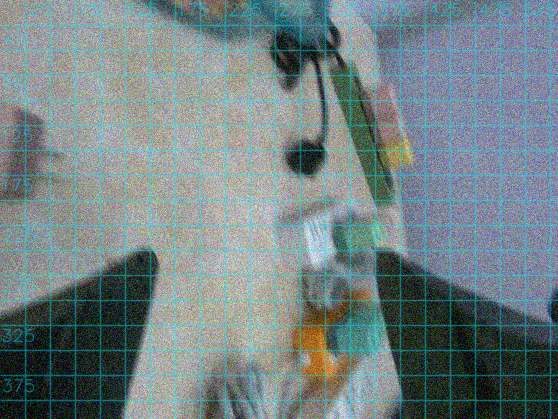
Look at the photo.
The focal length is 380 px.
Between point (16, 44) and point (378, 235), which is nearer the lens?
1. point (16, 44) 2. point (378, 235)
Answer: 1. point (16, 44)
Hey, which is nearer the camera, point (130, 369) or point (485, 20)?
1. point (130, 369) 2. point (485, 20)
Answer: 1. point (130, 369)
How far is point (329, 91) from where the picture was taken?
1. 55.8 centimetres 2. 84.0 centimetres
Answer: 1. 55.8 centimetres
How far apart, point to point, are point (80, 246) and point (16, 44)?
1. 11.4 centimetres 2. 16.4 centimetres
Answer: 1. 11.4 centimetres
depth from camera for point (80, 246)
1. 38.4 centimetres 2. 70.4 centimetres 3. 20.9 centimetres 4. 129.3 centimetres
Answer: 3. 20.9 centimetres
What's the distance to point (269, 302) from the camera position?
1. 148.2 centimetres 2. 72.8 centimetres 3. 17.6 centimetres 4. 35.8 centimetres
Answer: 4. 35.8 centimetres
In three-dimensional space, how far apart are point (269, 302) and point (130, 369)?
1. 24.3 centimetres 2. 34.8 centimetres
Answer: 1. 24.3 centimetres
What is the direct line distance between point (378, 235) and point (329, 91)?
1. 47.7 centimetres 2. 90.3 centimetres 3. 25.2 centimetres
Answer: 3. 25.2 centimetres
